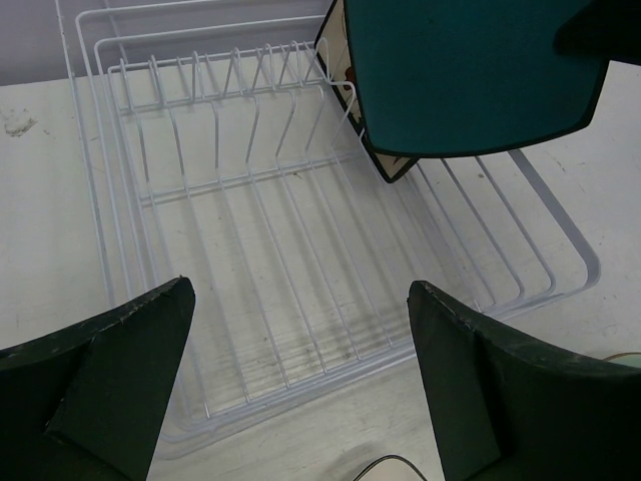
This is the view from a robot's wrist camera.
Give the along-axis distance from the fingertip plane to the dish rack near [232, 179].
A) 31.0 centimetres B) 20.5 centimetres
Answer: B
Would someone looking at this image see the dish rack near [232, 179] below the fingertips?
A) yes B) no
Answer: B
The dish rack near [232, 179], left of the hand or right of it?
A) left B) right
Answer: A
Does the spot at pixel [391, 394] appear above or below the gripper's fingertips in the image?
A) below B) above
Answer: A
